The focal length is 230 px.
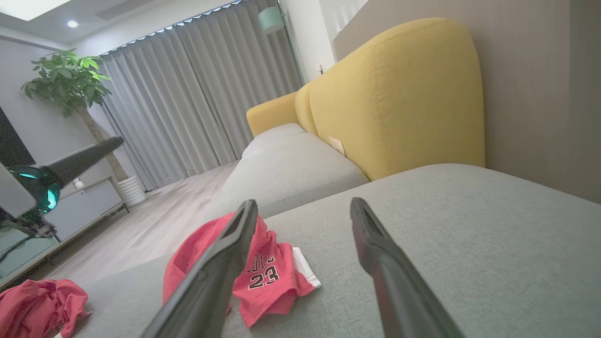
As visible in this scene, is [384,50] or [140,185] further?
[140,185]

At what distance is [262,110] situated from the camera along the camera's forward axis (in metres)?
2.800

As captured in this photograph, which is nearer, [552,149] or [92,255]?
[552,149]

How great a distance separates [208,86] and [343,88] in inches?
130.85

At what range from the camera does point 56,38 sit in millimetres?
2834

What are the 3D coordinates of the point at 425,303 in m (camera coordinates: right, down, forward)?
(0.032, 0.030, 0.059)

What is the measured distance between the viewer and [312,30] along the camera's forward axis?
202.2 centimetres

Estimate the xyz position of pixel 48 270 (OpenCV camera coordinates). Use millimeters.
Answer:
(-2099, 687, 1813)

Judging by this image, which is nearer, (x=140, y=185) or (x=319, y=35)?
(x=319, y=35)

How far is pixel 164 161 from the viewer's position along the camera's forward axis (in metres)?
3.704

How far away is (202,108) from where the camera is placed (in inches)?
138.66

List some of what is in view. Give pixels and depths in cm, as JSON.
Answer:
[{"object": "potted plant", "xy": [65, 84], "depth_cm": 247.9}]

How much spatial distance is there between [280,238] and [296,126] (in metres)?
1.947

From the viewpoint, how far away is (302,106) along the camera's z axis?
182.5cm

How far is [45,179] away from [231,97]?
364.0 centimetres

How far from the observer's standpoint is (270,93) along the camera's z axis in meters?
3.570

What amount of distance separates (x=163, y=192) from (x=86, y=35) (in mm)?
2426

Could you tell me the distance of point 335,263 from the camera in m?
0.294
